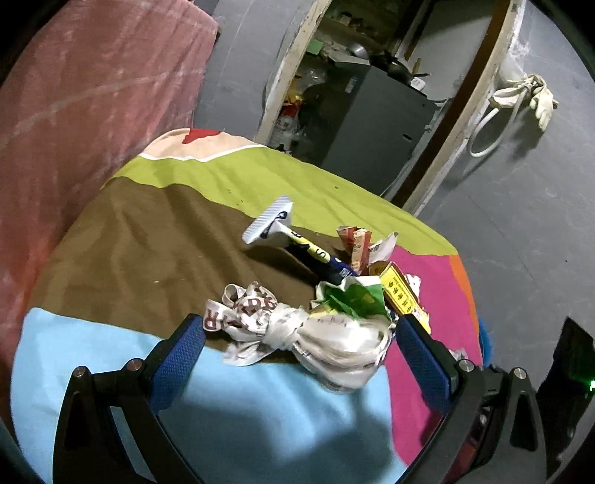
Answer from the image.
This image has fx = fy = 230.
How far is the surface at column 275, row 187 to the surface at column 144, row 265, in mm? I get 172mm.
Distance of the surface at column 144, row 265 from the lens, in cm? Roughly 12.5cm.
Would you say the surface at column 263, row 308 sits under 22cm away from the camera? yes
